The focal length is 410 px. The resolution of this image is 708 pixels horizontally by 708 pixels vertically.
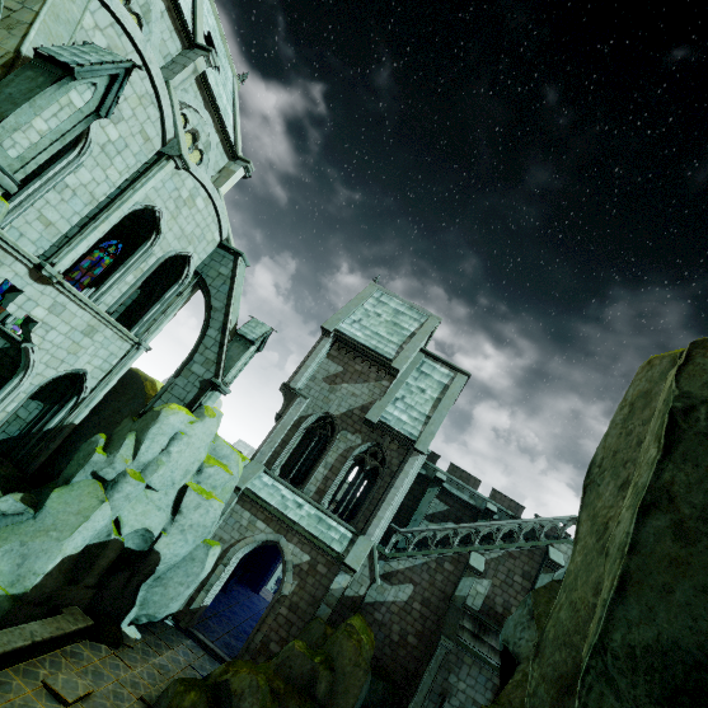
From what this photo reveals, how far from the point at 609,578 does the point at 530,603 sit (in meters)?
4.72

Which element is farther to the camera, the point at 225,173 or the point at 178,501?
the point at 225,173

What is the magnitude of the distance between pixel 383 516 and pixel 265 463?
686 centimetres

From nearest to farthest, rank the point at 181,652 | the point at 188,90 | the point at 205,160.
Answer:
the point at 181,652
the point at 188,90
the point at 205,160

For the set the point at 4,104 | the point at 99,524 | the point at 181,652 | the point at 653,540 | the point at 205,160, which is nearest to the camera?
the point at 653,540

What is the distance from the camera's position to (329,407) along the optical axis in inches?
906

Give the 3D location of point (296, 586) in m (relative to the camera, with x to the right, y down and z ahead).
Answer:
(-2.63, 10.80, 18.90)

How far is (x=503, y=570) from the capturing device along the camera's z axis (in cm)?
1980

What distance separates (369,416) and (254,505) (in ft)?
23.9

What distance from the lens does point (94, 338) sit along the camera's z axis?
1721 centimetres

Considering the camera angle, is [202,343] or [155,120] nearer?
[155,120]

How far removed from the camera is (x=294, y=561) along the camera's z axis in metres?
19.3

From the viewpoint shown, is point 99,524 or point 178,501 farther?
point 178,501

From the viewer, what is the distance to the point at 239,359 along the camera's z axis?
739 inches

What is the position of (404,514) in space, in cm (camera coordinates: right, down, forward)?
(298, 934, 2347)

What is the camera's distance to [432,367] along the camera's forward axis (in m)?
25.7

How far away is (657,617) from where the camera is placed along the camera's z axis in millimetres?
2776

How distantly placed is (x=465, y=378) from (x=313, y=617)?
15353 mm

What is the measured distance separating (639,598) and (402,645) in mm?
19872

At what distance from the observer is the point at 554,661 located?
414 cm

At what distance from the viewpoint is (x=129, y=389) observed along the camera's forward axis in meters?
19.7

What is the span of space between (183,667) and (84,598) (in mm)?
4888

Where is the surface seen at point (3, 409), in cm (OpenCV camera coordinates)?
(-1266, 203, 1529)
